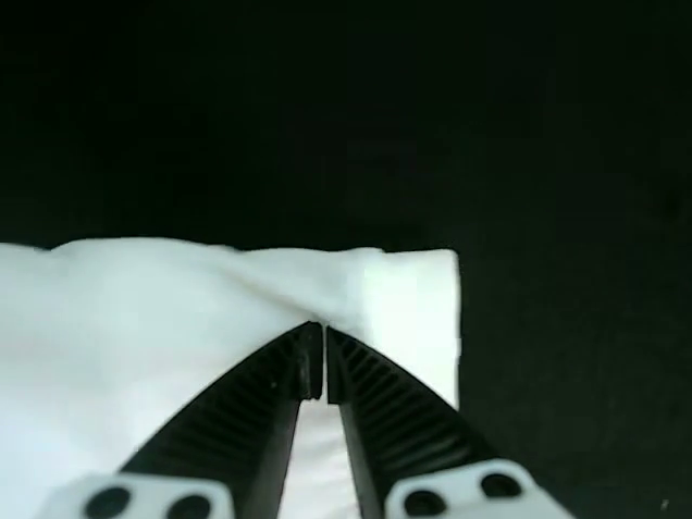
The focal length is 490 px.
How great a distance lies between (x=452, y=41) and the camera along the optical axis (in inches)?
5.39

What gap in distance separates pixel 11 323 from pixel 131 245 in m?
0.035

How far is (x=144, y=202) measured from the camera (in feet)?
0.444

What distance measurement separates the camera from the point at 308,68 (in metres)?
0.135

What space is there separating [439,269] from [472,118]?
0.044 m

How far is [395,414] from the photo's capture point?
96 mm

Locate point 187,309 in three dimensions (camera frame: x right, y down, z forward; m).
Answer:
(-0.042, 0.013, 0.132)

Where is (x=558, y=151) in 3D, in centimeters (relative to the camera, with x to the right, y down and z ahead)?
(6.2, -3.1, 14.2)

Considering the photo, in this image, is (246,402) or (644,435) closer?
(246,402)

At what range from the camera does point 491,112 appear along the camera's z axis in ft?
0.457

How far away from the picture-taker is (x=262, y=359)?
11.5cm

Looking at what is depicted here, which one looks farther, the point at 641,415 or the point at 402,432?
the point at 641,415

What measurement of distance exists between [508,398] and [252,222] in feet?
0.303

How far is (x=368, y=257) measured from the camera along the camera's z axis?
0.137 m

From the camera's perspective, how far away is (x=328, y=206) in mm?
139

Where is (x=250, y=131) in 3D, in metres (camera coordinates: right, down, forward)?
(-0.026, -0.035, 0.136)

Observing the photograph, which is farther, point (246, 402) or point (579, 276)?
point (579, 276)

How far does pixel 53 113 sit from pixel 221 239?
5.4 centimetres

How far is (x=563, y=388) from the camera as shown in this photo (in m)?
0.149

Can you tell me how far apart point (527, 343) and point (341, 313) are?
5.8 centimetres

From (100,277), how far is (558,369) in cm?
13.3
